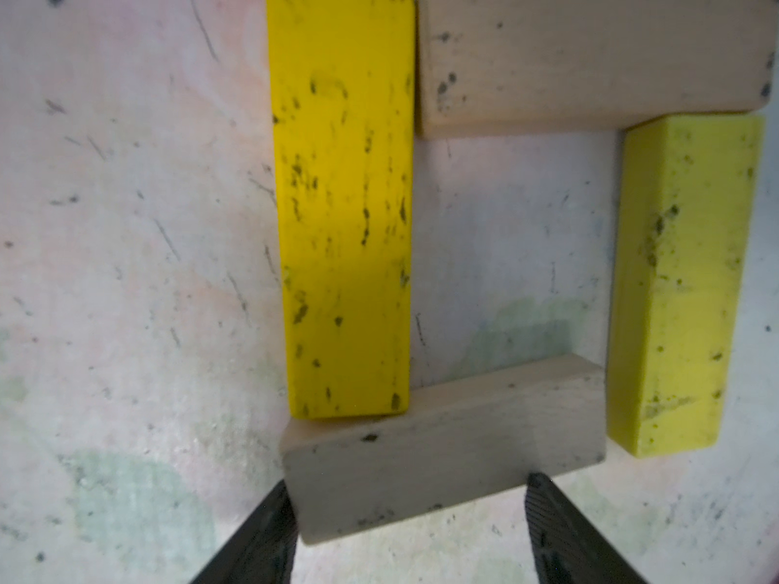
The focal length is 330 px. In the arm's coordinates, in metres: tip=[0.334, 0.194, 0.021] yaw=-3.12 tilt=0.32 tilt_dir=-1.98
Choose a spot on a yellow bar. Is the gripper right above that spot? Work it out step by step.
Yellow bar: at (340, 51)
Spot straight below the gripper: (406, 489)
Error right in the picture ~ -0.016 m
Error up in the picture ~ 0.101 m
Picture right, in the arm's axes = (cos(yaw), sin(yaw)) = (cos(-3.12), sin(-3.12)) = (-1.000, -0.022)
Picture up, in the arm's axes = (-sin(yaw), cos(yaw)) = (0.022, -1.000)
Move = error right * picture right + error up * picture up = -0.016 * (-1.000, -0.022) + 0.101 * (0.022, -1.000) = (0.018, -0.101) m
New position = tip + move = (0.334, 0.194) + (0.018, -0.101) = (0.352, 0.093) m
Length of the move = sqrt(0.018**2 + (-0.101)**2) = 0.103 m
Lined up (within 0.02 m)? 0.103 >= 0.02, so no
